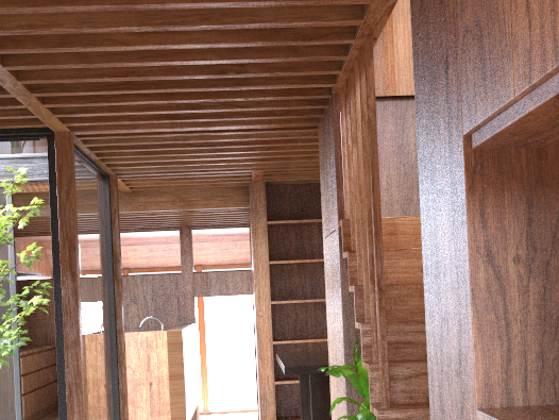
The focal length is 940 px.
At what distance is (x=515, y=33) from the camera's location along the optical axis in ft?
5.85

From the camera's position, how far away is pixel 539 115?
1804 millimetres

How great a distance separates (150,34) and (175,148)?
8.93ft

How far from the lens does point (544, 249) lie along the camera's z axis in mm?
2206

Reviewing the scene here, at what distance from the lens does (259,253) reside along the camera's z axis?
8.89m

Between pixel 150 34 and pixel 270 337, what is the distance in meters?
5.11

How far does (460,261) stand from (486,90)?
1.52ft

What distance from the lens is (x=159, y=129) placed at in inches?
238

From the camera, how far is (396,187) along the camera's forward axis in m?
6.17

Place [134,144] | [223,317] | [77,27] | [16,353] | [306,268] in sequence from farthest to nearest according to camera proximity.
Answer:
[223,317] → [306,268] → [16,353] → [134,144] → [77,27]

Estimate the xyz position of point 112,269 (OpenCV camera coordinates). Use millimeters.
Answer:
(-1407, 503, 7955)

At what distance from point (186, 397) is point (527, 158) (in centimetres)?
712

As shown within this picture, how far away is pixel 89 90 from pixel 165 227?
21.4 ft

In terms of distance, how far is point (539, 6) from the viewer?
64.7 inches

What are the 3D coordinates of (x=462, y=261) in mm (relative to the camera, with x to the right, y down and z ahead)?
(442, 123, 2257)

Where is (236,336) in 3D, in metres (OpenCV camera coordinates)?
(-0.62, 1.82, 13.49)

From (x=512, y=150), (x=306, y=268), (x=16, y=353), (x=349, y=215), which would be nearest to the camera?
(x=512, y=150)

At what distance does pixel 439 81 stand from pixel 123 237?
30.4 feet

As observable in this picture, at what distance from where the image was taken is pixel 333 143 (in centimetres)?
524

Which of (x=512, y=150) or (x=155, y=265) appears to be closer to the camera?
(x=512, y=150)

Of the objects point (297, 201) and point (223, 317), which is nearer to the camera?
point (297, 201)

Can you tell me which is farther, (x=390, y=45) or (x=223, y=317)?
(x=223, y=317)

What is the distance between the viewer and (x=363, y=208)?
4.42 metres
